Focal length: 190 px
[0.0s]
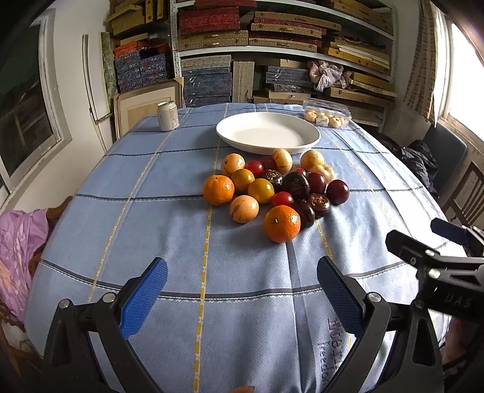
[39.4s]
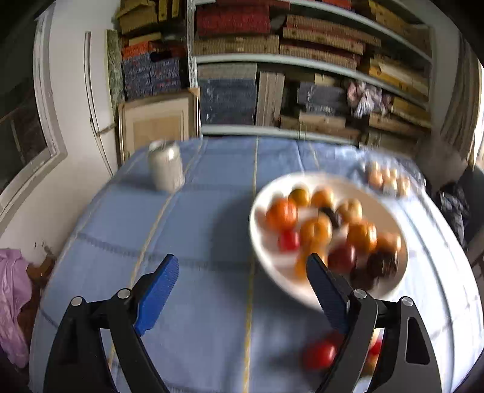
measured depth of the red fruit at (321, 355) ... 4.8 inches
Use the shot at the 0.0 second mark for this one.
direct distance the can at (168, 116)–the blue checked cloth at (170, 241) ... 16.7 inches
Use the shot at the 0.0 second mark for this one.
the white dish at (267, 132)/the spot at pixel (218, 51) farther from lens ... The spot at pixel (218, 51)
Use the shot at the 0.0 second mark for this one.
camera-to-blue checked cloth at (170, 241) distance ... 9.3 inches
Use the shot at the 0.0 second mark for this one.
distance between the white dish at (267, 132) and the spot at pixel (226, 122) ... 4.6 inches
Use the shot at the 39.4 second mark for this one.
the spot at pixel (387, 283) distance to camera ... 6.9 inches
